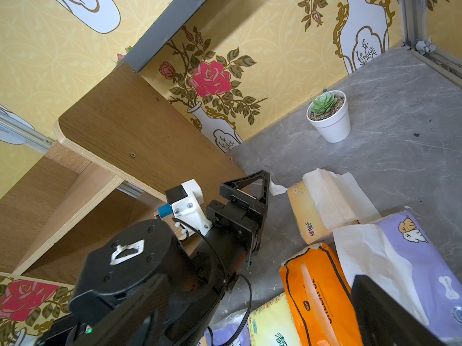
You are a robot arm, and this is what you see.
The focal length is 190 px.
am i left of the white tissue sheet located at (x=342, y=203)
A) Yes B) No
A)
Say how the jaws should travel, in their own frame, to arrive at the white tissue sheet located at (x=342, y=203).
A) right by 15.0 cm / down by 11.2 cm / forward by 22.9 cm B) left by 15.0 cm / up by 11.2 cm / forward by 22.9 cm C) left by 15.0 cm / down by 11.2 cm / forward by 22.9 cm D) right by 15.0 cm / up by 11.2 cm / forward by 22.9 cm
A)
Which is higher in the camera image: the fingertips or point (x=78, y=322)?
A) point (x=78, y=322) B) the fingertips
B)
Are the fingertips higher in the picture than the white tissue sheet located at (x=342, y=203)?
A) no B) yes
A)
